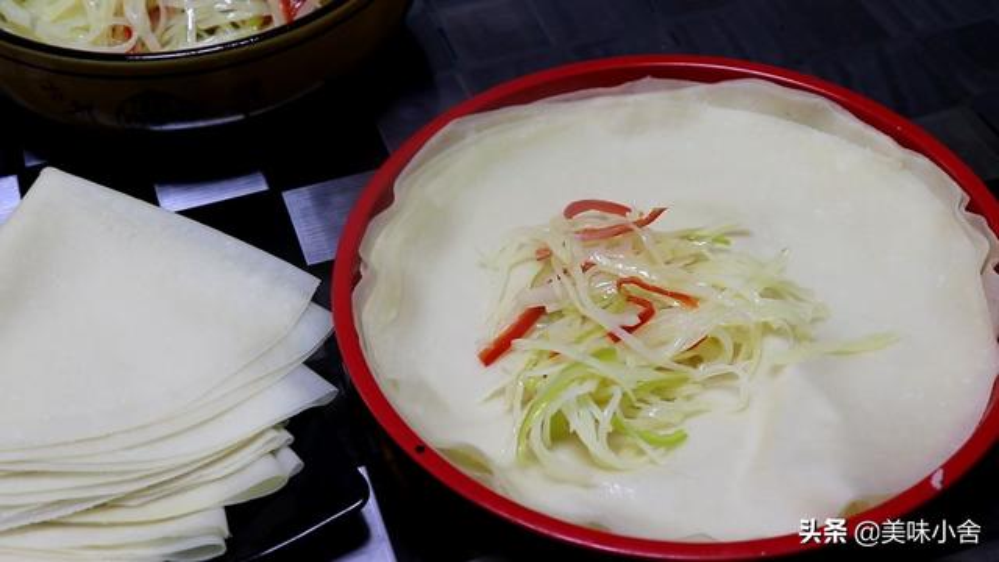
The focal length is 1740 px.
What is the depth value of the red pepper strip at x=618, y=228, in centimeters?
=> 55.7 cm
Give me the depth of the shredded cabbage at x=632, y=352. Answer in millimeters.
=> 527 mm
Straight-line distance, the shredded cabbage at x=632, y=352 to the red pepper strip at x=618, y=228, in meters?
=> 0.048 m
